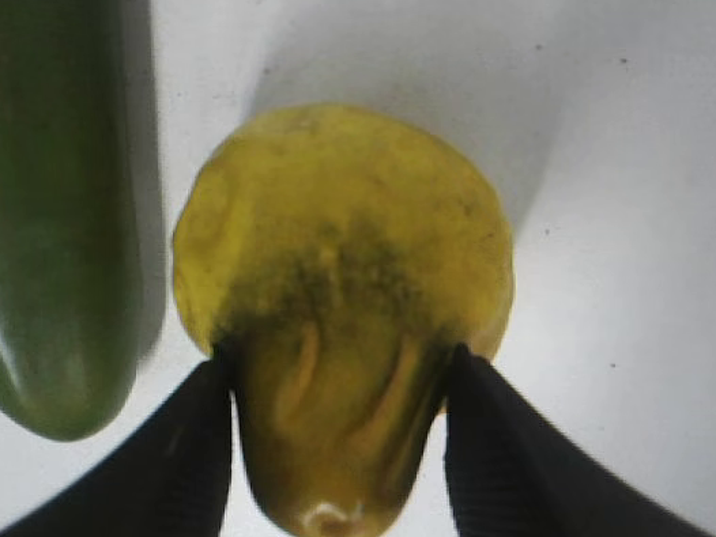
Q1. Depth check: is the dark green cucumber at (x=23, y=192) in front of the spot at pixel (x=166, y=83) from the camera's point of view?
A1. Yes.

Q2. quick check: the spot at pixel (x=579, y=154) or the spot at pixel (x=60, y=7) closer to cam?
A2. The spot at pixel (x=60, y=7).

Q3. Quick one: depth of the spot at pixel (x=211, y=60)?
A3. 16.0 centimetres.

Q4. Which object has the greater depth, the spot at pixel (x=219, y=386) or the spot at pixel (x=72, y=197)?
A4. The spot at pixel (x=72, y=197).

